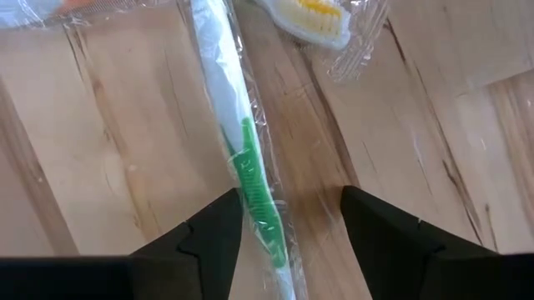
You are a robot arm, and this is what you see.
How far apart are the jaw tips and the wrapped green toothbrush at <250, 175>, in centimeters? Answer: 2.3 centimeters
